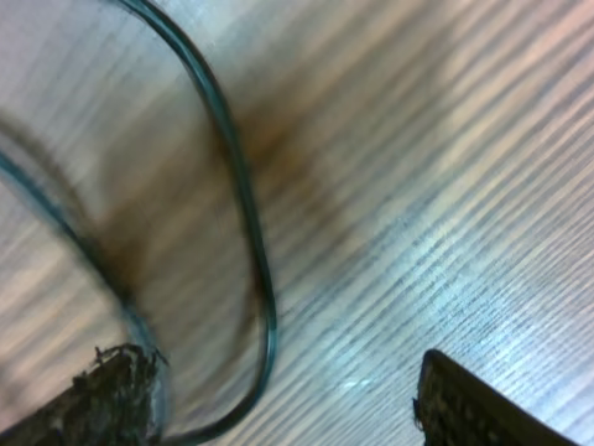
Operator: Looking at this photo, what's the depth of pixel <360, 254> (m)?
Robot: 0.120 metres
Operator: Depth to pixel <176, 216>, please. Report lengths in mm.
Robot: 111 millimetres
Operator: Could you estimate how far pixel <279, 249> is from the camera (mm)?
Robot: 117 millimetres
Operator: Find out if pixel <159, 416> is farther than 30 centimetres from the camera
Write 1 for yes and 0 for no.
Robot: 0
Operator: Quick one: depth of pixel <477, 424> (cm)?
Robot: 6.7 centimetres
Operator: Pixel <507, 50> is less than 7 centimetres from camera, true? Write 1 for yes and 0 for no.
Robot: 0
